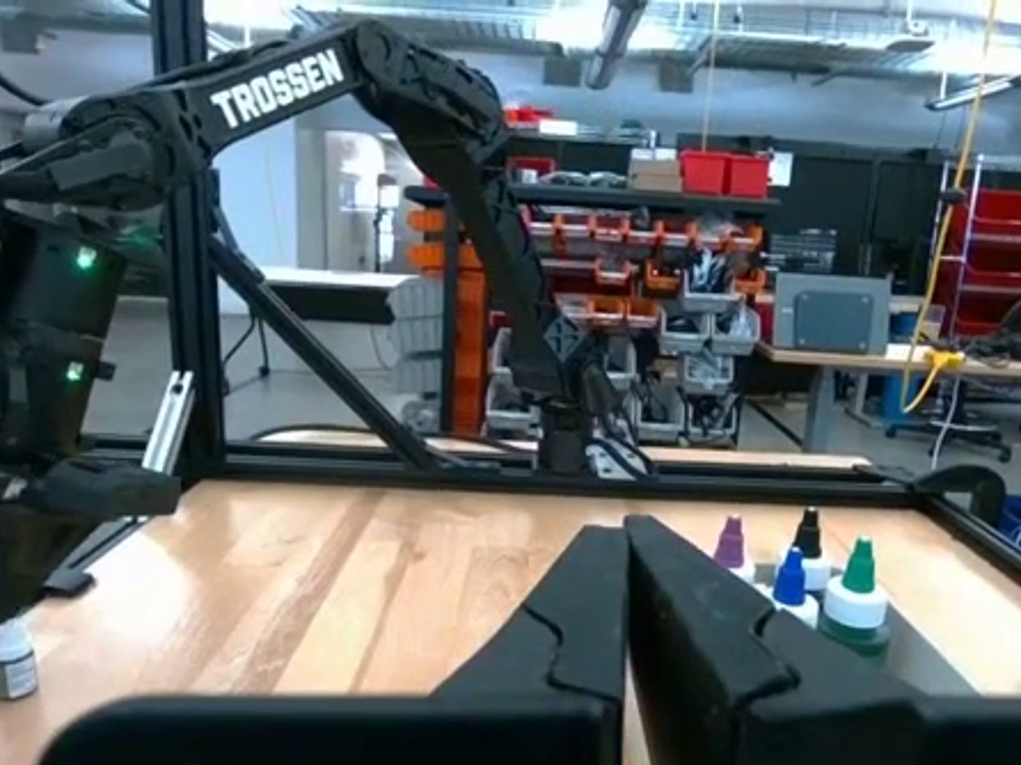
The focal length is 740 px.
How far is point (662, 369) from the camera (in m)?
2.337
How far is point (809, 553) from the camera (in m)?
0.377
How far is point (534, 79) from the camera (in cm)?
469.9
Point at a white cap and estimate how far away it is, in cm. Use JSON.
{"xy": [855, 608], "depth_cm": 34.1}
